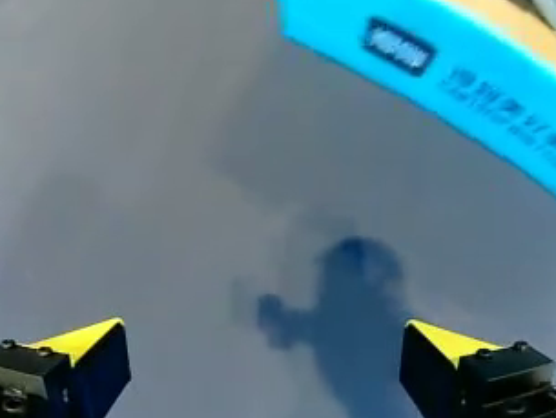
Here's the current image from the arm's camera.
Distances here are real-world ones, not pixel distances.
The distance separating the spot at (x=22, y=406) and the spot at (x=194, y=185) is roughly eleven inches.
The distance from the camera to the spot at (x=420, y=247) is twelve inches.
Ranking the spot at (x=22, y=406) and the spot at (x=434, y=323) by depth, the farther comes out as the spot at (x=434, y=323).
